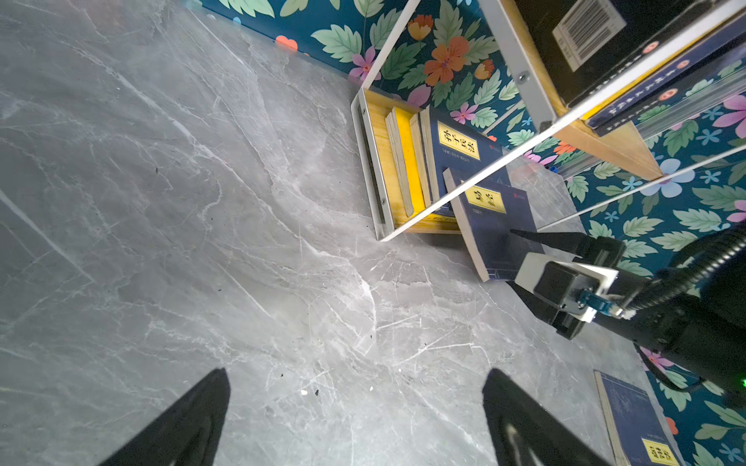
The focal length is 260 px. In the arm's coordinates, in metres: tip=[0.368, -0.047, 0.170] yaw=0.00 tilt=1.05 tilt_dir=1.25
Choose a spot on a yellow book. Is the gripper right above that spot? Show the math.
Yellow book: at (408, 160)
Where the gripper would land: (263, 388)
Offset right in the picture ≈ 0.127 m
Offset up in the picture ≈ 0.236 m
Picture right, in the arm's axes = (cos(yaw), sin(yaw)) = (cos(0.00), sin(0.00)) = (1.000, 0.000)
Picture up, in the arm's axes = (-sin(yaw), cos(yaw)) = (0.000, 1.000)
Move = offset right · picture right + offset up · picture up = 0.127 · (1.000, 0.000) + 0.236 · (0.000, 1.000) = (0.127, 0.236) m
Target = tip + move = (0.368, -0.047) + (0.127, 0.236) = (0.495, 0.189) m
Distance to move = √(0.127² + 0.236²) = 0.268 m
Lined up (within 0.02 m)? 0.268 ≥ 0.02, so no
